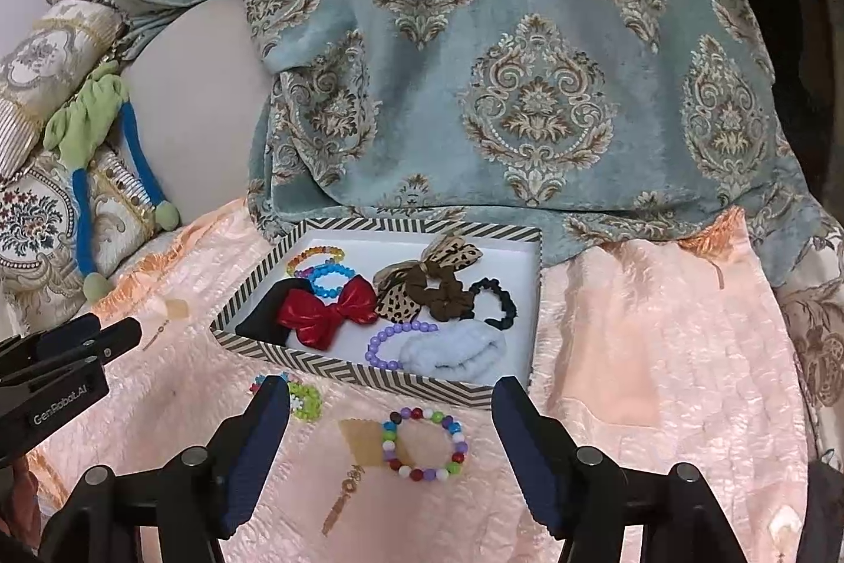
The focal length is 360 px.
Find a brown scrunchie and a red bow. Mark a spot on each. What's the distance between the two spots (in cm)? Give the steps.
Brown scrunchie: at (448, 300), depth ~ 36.4 cm
Red bow: at (305, 314), depth ~ 37.8 cm
Difference in the image plane ~ 15.0 cm
Depth difference = 37.8 - 36.4 = 1.4 cm
Straight-line distance = sqrt(difference in the image plane**2 + depth difference**2) = sqrt(15.0**2 + 1.4**2) = 15.1 cm
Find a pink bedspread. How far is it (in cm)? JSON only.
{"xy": [665, 362], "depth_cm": 26.5}
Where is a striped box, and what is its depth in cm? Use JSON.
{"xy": [432, 388], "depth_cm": 28.1}
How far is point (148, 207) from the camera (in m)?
0.76
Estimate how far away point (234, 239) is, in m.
0.60
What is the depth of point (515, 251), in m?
0.43
